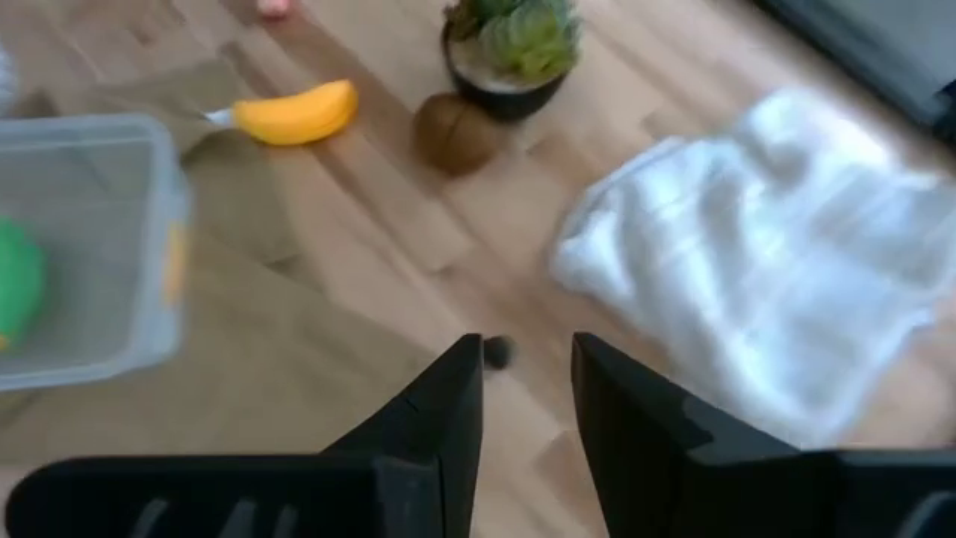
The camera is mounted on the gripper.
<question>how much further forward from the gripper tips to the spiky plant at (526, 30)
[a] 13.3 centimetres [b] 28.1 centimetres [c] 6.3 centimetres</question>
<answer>[b] 28.1 centimetres</answer>
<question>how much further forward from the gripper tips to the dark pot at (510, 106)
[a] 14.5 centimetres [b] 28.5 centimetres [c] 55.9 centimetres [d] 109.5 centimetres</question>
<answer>[b] 28.5 centimetres</answer>
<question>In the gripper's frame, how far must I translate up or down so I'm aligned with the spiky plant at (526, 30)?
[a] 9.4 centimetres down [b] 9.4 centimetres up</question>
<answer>[b] 9.4 centimetres up</answer>
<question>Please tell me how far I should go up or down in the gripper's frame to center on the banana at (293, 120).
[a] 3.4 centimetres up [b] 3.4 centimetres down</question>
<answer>[a] 3.4 centimetres up</answer>
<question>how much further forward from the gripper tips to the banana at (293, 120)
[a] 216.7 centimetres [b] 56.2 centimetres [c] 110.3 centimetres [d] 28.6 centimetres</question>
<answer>[d] 28.6 centimetres</answer>
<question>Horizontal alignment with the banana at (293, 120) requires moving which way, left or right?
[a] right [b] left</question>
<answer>[b] left</answer>
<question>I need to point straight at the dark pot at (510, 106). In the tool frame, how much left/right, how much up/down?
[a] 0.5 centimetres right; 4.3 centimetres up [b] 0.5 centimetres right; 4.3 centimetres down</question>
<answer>[a] 0.5 centimetres right; 4.3 centimetres up</answer>
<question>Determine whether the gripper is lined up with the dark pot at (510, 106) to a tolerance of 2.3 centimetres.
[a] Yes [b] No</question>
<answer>[b] No</answer>
